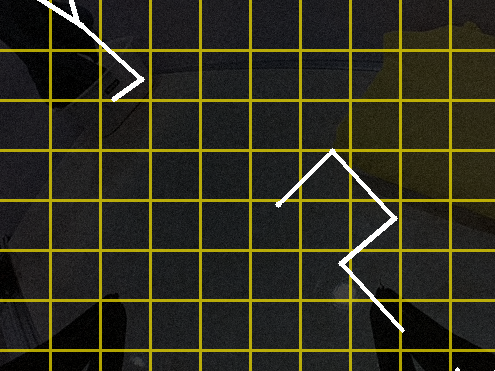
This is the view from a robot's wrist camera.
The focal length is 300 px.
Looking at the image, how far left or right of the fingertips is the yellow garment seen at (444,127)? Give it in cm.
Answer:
Right by 19.9 cm.
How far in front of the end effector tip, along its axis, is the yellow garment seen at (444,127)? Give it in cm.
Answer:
17.8 cm.
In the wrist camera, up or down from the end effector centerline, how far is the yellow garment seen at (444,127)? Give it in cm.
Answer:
Up by 1.3 cm.
